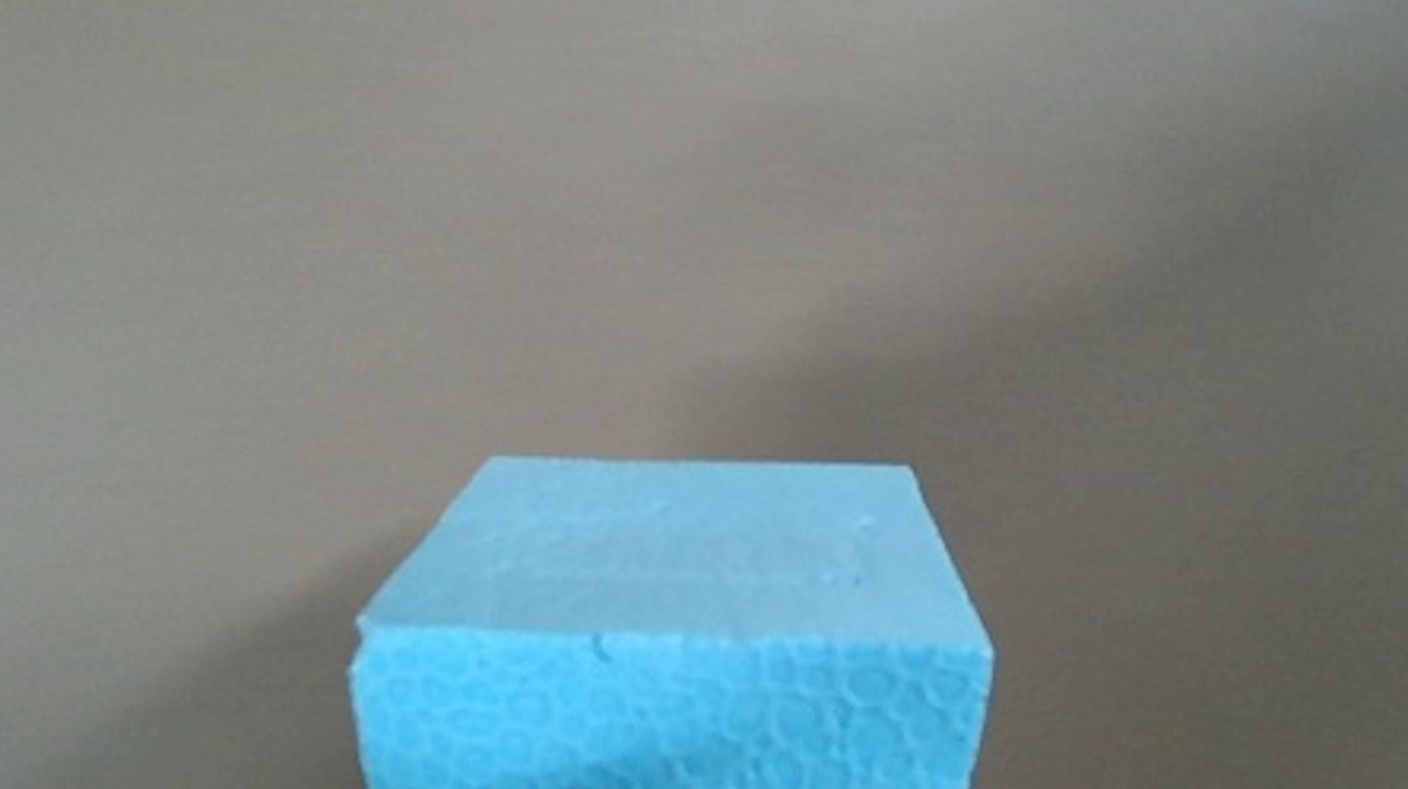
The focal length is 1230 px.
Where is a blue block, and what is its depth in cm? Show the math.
Pixel: (670, 698)
Edge pixels: (369, 785), (968, 785)
Size in pixels = 968 − 369 = 599 px
True size ≈ 5.5 cm
Depth = focal length × true size ÷ size in pixels = 1230 × 5.5 ÷ 599 = 11.3 cm
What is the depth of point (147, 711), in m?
0.230
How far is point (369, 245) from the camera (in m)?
0.235
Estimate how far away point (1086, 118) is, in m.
0.268
